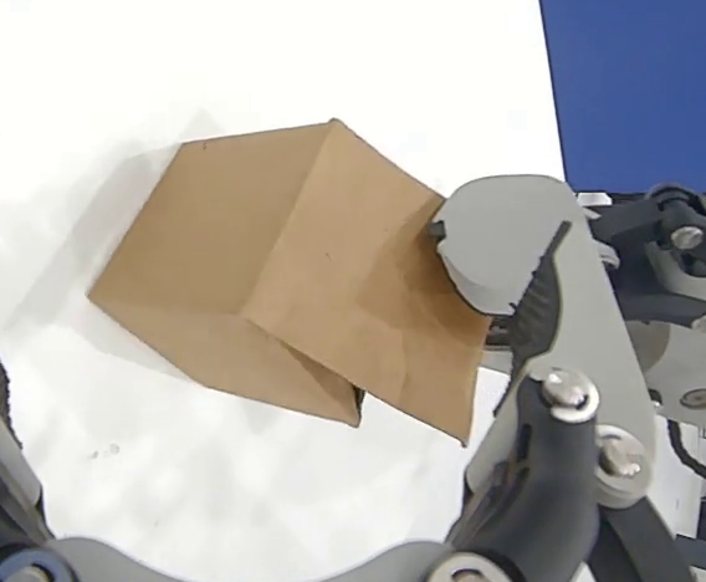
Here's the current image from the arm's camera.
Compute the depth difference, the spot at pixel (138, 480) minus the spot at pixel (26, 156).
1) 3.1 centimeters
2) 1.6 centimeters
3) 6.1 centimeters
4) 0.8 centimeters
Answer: 3
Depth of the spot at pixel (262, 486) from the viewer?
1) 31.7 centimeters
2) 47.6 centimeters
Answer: 1
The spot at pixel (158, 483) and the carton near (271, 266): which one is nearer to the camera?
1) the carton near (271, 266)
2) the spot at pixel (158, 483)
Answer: 1
